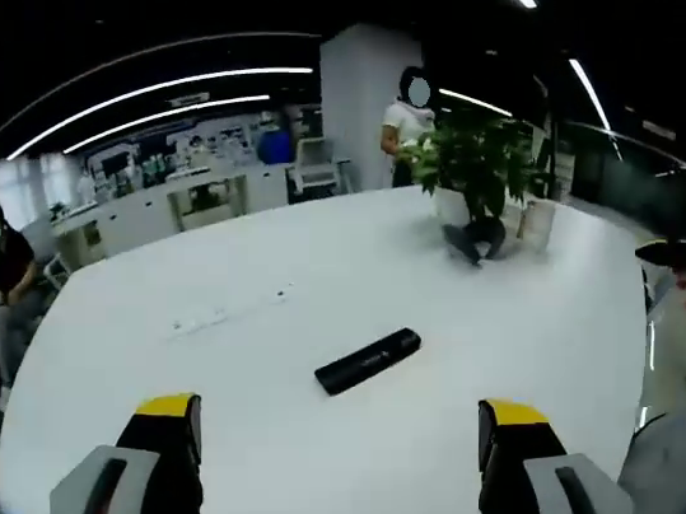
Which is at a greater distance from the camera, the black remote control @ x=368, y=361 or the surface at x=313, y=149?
It's the surface at x=313, y=149.
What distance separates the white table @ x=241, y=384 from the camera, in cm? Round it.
It's roughly 29 centimeters from the lens.
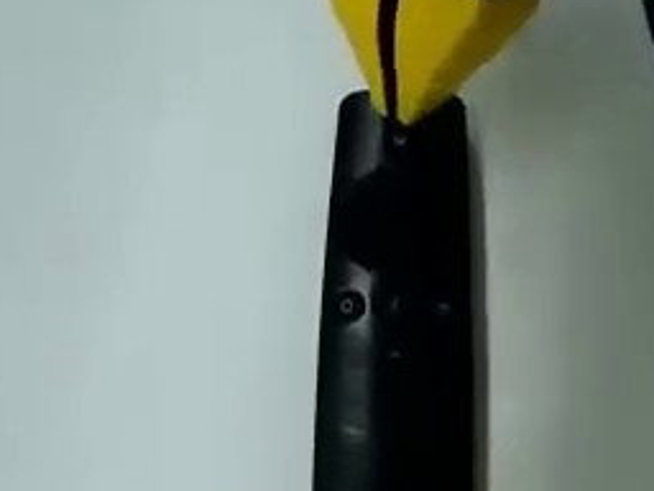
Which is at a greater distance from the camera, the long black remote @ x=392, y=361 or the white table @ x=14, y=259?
It's the white table.
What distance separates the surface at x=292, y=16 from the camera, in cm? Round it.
It's roughly 19 centimeters from the lens.
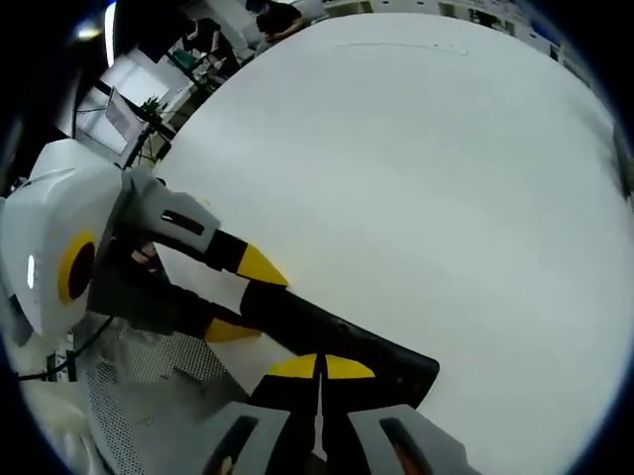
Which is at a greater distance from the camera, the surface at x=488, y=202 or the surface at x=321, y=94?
It's the surface at x=321, y=94.
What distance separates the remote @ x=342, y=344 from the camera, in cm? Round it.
It's roughly 13 centimeters from the lens.
